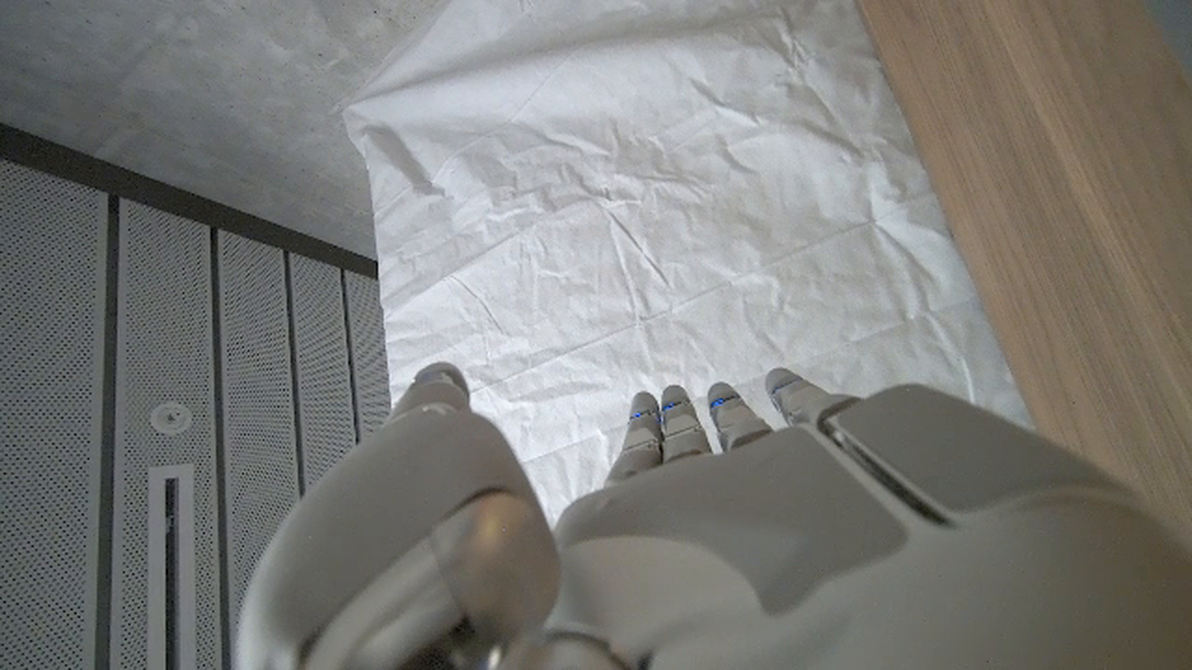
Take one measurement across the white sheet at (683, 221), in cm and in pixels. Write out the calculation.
Actual span ~ 83.9 cm
Edges: (380, 282), (925, 174)
Span in pixels = sqrt((925 - 380)**2 + (282 - 174)**2) = 556 px
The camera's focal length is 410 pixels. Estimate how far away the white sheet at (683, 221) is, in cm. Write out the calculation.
Distance = focal length * actual span / span in pixels = 410 * 83.9 / 556 = 61.9 cm
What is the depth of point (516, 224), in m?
0.67
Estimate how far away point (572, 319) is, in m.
0.61
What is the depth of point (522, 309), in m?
0.65
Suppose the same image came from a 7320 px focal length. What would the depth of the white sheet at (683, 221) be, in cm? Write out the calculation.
Distance = focal length * actual span / span in pixels = 7320 * 83.9 / 556 = 1104.6 cm
